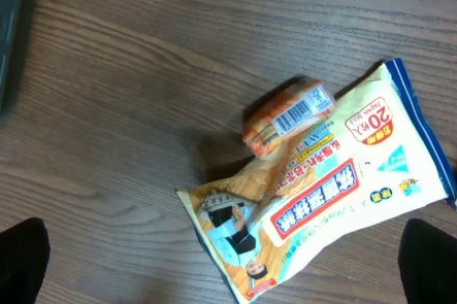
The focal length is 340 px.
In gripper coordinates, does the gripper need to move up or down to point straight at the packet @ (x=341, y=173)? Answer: down
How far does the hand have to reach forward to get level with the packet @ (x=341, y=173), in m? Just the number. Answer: 0.161
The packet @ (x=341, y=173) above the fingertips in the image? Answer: yes
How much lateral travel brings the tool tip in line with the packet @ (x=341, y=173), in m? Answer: right 0.104
